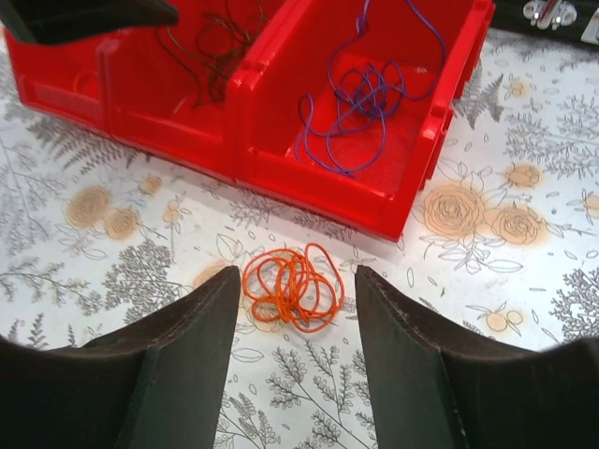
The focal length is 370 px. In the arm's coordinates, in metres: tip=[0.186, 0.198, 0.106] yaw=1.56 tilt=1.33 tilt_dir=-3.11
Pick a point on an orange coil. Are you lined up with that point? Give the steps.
Orange coil: pixel (296, 273)
Spot straight below the gripper: (324, 324)
Error right in the picture ≈ -0.018 m
Error up in the picture ≈ 0.034 m
Picture right, in the arm's axes = (cos(yaw), sin(yaw)) = (cos(1.56), sin(1.56)) = (0.011, 1.000)
Picture up, in the arm's axes = (-sin(yaw), cos(yaw)) = (-1.000, 0.011)
Move = error right × picture right + error up × picture up = -0.018 × (0.011, 1.000) + 0.034 × (-1.000, 0.011) = (-0.034, -0.018) m
Target = tip + move = (0.186, 0.198) + (-0.034, -0.018) = (0.152, 0.180) m
Distance to move = √((-0.034)² + (-0.018)²) = 0.038 m
Lined up (within 0.02 m)? 0.038 ≥ 0.02, so no
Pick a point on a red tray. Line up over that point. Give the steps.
Red tray: pixel (115, 83)
Spot straight below the gripper: (324, 324)
Error right in the picture ≈ -0.145 m
Error up in the picture ≈ 0.168 m
Picture right, in the arm's axes = (cos(yaw), sin(yaw)) = (cos(1.56), sin(1.56)) = (0.011, 1.000)
Picture up, in the arm's axes = (-sin(yaw), cos(yaw)) = (-1.000, 0.011)
Move = error right × picture right + error up × picture up = -0.145 × (0.011, 1.000) + 0.168 × (-1.000, 0.011) = (-0.170, -0.143) m
Target = tip + move = (0.186, 0.198) + (-0.170, -0.143) = (0.016, 0.055) m
Distance to move = √((-0.170)² + (-0.143)²) = 0.222 m
Lined up to begin with (within 0.02 m)? 0.222 ≥ 0.02, so no
